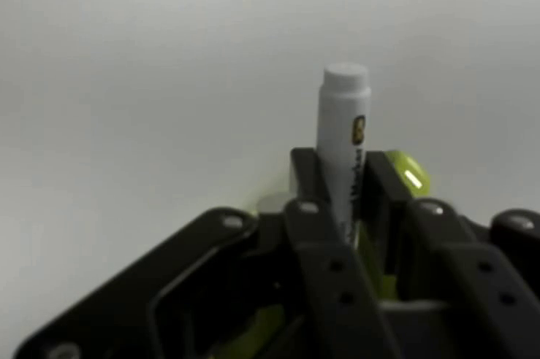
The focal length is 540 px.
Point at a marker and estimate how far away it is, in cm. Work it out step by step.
Position in the image: (345, 90)
Opposite edges: (316, 150), (364, 155)
Span in pixels = sqrt((364 - 316)^2 + (155 - 150)^2) = 48 px
True span: about 1.4 cm
Depth = focal length * true span / span in pixels = 540 * 1.4 / 48 = 15.8 cm
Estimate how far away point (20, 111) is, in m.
0.254
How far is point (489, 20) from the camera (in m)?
0.292
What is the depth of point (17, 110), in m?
0.253
